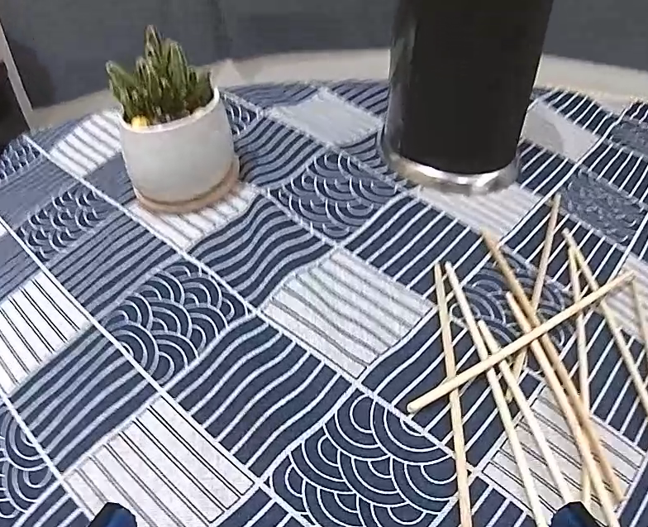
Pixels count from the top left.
Estimate, in the real 3D scene, the distance from pixel x=325, y=160 to the wooden sticks at x=541, y=365. (Use 'unknown' if it's out of view.)
Answer: 8.6 inches.
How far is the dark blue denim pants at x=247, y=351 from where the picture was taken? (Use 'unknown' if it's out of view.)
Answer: unknown
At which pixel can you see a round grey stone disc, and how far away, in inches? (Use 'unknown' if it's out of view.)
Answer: unknown
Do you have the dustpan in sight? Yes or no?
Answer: No.
